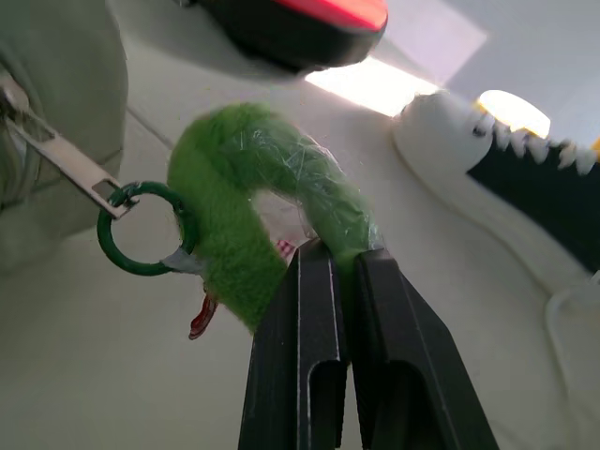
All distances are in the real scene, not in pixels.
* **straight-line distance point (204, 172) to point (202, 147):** 0.8 cm.
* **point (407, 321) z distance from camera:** 6.4 cm.
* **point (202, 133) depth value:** 10.6 cm.
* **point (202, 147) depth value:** 10.4 cm.
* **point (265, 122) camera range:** 10.6 cm.
